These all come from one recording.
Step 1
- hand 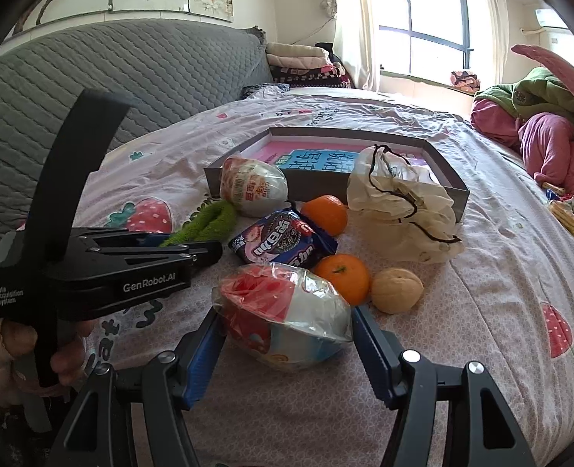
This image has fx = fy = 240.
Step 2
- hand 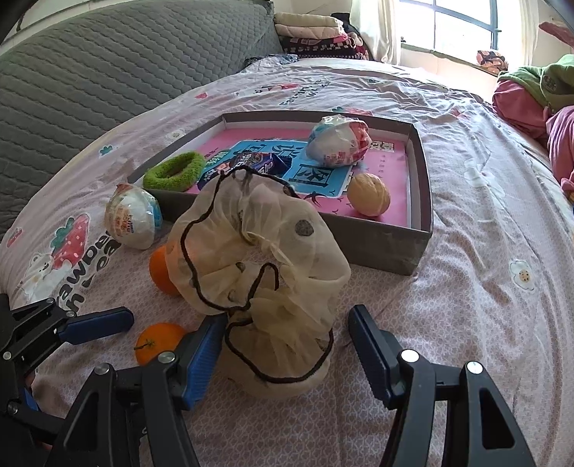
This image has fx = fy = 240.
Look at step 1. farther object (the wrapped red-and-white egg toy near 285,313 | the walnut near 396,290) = the walnut
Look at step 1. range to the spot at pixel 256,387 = 104 millimetres
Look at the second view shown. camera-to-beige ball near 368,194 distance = 155 millimetres
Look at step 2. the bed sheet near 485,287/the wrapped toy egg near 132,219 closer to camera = the bed sheet
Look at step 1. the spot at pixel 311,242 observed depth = 161 millimetres
